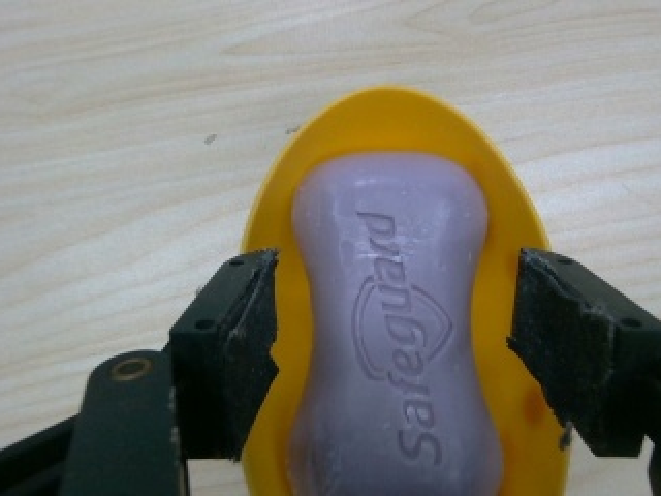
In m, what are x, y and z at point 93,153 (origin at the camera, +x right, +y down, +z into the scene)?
(-0.090, -0.036, 0.176)

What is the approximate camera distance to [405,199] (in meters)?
0.11

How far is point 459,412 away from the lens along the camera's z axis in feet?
0.26

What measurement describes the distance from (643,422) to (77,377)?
167 mm

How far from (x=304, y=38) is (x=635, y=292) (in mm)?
158

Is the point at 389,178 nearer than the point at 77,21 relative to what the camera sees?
Yes

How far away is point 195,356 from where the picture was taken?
0.226ft

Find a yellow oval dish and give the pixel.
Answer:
(387, 114)

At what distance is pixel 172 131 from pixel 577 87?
0.16 metres

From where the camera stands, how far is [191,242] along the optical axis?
167mm

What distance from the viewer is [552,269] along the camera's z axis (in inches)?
3.37

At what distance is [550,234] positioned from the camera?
0.16 meters

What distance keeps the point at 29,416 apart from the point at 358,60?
17.5 cm

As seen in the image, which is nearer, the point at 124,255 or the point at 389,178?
the point at 389,178

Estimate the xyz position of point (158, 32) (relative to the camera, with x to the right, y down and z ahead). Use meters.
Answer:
(-0.069, -0.087, 0.184)

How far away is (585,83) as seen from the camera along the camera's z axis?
16.9cm

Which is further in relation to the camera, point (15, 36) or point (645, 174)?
point (15, 36)

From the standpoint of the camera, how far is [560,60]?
17.2 centimetres
